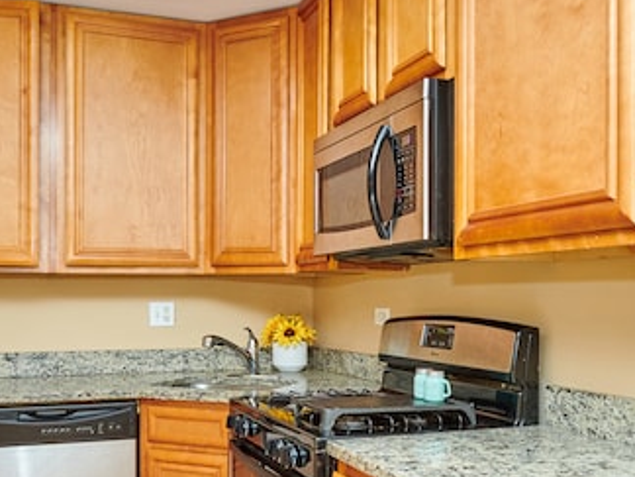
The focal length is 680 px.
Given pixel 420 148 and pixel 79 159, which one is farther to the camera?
pixel 79 159

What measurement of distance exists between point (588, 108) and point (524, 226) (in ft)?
0.84

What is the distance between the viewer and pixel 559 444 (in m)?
1.58

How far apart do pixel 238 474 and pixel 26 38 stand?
1.71 metres

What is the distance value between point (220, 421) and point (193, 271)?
654 mm

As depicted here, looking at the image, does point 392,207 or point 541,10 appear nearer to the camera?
point 541,10

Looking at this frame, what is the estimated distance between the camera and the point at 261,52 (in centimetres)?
265

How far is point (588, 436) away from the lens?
5.49 ft

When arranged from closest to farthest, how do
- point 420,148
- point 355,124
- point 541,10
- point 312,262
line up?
point 541,10
point 420,148
point 355,124
point 312,262

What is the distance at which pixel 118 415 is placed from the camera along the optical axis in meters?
2.30

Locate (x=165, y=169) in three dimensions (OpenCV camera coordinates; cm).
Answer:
(-60, -27, 263)

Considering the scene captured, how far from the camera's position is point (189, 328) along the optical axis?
297 cm

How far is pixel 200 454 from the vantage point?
227 centimetres

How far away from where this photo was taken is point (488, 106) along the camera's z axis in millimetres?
1567

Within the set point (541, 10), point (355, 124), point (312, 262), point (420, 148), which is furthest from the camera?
point (312, 262)

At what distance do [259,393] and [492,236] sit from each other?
1.10 meters

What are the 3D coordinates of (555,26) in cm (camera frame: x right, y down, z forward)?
(45, -40, 140)

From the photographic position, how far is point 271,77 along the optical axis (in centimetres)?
262

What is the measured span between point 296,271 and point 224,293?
62 centimetres

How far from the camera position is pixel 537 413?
6.00 feet

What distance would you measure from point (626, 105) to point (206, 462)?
5.54ft

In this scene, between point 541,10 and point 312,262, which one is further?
point 312,262

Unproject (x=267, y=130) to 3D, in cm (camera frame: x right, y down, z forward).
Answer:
(-20, -41, 261)
